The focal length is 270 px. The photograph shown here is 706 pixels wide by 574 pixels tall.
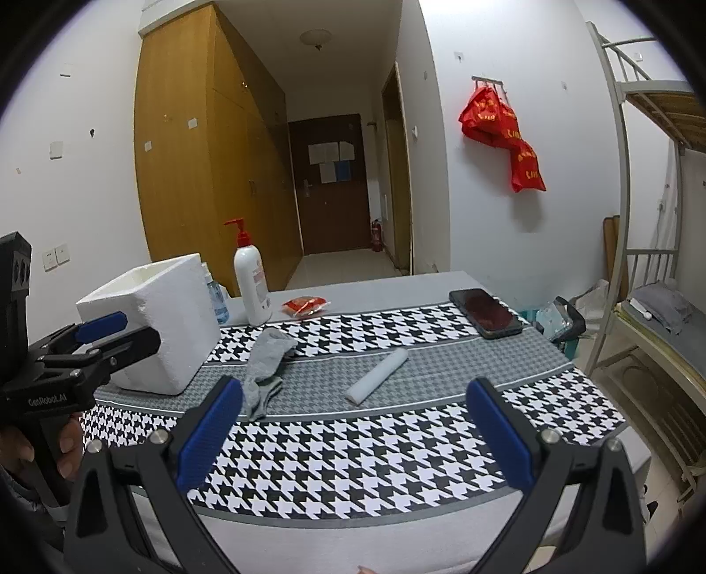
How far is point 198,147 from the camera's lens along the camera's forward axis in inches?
45.97

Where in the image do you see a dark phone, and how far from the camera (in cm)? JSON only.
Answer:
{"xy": [486, 314], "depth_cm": 41.4}

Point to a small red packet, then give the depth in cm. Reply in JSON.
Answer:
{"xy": [307, 305], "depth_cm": 48.9}

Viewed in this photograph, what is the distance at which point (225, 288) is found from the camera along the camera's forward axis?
1.477 m

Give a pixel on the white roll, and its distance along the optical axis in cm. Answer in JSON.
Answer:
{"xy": [377, 369], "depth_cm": 32.5}

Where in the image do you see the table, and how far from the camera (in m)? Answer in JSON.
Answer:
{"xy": [441, 521], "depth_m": 0.150}

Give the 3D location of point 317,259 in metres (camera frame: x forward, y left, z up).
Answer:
(3.742, 0.499, 0.577)

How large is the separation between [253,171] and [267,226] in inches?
21.52

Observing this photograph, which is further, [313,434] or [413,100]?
[413,100]

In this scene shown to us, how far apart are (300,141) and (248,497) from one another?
4.039 metres

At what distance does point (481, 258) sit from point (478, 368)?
4.092 feet

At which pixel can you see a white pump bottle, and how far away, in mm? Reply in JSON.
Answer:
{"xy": [252, 283], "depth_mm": 453}

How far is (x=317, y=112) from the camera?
3.157 m

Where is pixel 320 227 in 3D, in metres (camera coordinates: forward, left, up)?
(3.858, 0.485, 1.072)

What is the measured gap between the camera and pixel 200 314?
1.279 ft

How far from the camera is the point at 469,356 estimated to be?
0.340 metres

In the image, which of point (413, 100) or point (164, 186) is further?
point (413, 100)

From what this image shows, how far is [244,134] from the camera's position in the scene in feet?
5.532

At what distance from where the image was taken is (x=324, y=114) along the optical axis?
10.404 feet

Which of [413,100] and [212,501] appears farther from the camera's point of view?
[413,100]

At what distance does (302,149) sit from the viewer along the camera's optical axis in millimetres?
3377

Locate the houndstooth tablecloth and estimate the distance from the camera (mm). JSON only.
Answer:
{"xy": [353, 459], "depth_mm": 220}

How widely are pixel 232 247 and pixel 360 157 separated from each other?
2.683 metres
